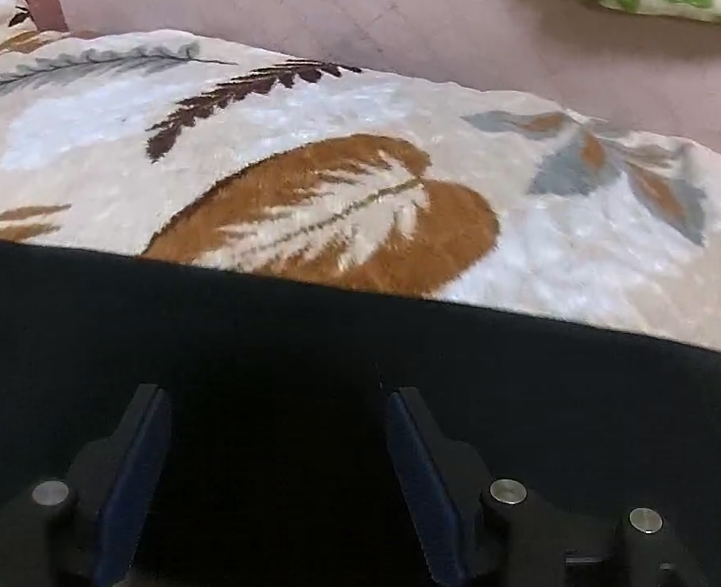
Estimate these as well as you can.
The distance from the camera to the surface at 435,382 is six inches.
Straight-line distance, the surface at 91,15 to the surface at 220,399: sixteen inches.
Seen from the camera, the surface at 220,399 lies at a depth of six inches.
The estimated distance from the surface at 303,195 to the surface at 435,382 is four inches.
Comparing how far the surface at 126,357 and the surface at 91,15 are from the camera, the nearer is the surface at 126,357.
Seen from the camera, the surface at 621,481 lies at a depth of six inches.
